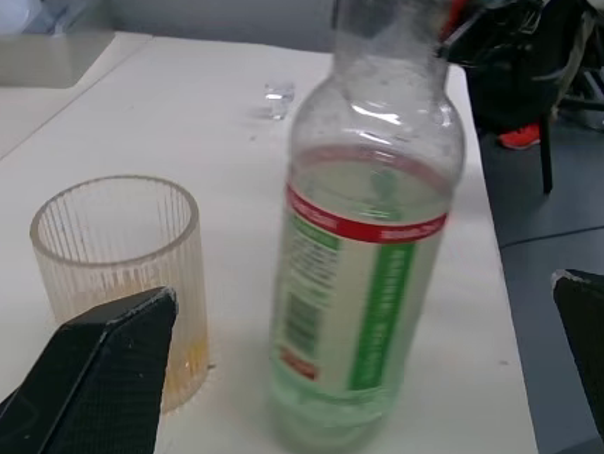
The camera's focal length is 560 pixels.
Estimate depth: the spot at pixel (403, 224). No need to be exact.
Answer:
19 cm
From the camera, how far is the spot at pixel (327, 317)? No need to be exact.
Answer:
21 cm
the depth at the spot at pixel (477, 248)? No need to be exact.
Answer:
37 cm
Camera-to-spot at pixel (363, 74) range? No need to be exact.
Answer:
18 cm
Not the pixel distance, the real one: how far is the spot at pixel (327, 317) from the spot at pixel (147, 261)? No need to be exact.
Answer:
7 cm
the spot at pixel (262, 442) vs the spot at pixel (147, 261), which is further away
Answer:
The spot at pixel (262, 442)
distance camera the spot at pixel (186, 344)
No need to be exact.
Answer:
25 cm
